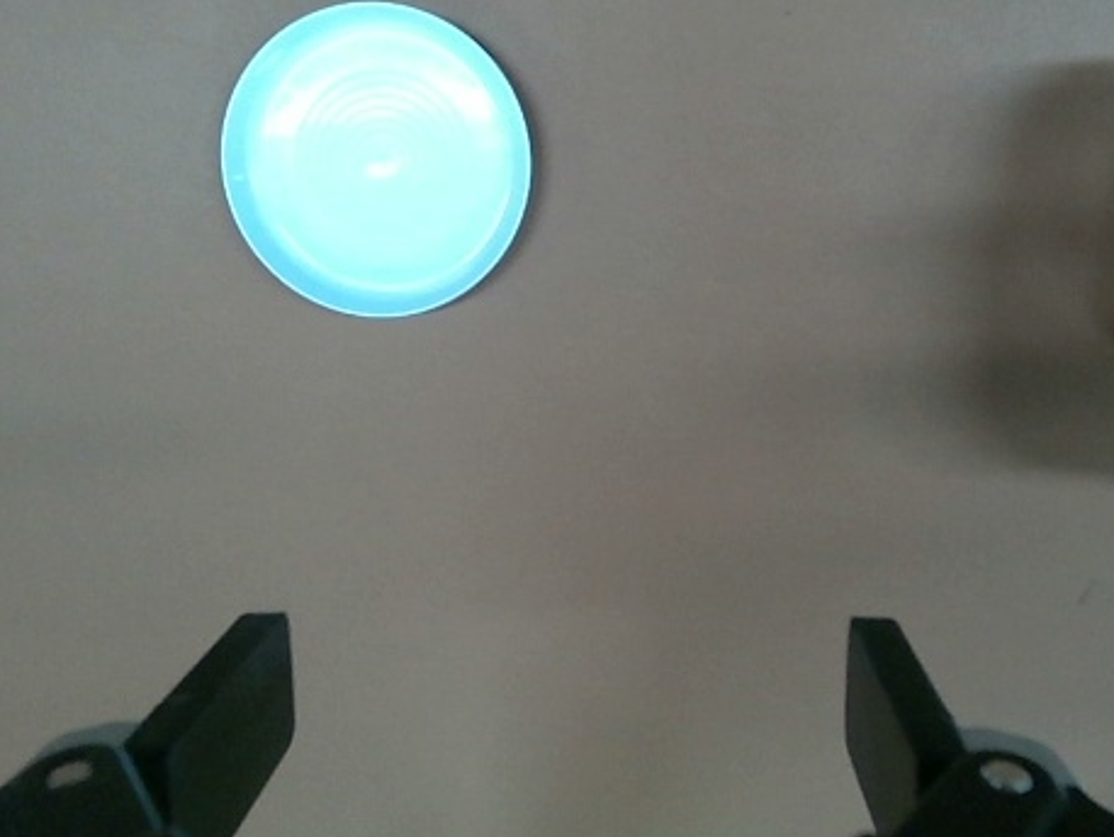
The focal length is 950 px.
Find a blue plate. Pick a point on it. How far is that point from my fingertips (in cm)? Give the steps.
Where the fingertips would meet: pixel (568, 670), depth ≈ 16.4 cm
Blue plate: pixel (373, 144), depth ≈ 57.1 cm
Ahead = object depth − fingertip depth = 57.1 − 16.4 = 40.7 cm
Right of the fingertips ≈ -14.4 cm
Down from the fingertips ≈ -16.5 cm
Total distance = √(ahead² + right² + down²) = √(40.7² + (-14.4)² + (-16.5)²) = 46.2 cm
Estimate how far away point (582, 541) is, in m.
0.617
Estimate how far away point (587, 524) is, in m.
0.615
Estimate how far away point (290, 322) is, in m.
0.596
